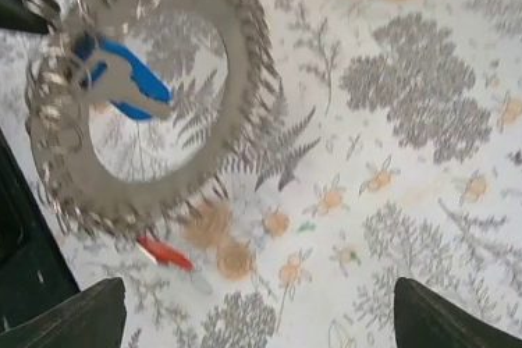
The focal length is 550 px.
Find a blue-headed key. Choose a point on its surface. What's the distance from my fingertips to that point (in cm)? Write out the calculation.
Where the fingertips would meet: pixel (257, 290), depth: about 14.9 cm
Blue-headed key: pixel (120, 81), depth: about 23.1 cm
Forward = object depth - fingertip depth = 23.1 - 14.9 = 8.2 cm
Right of the fingertips: about -5.9 cm
Down from the fingertips: about -7.8 cm
Distance = sqrt(forward^2 + right^2 + down^2) = sqrt(8.2^2 + (-5.9)^2 + (-7.8)^2) = 12.8 cm
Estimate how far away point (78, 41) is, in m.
0.207
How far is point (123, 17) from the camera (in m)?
0.216
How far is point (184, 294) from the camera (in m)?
0.400
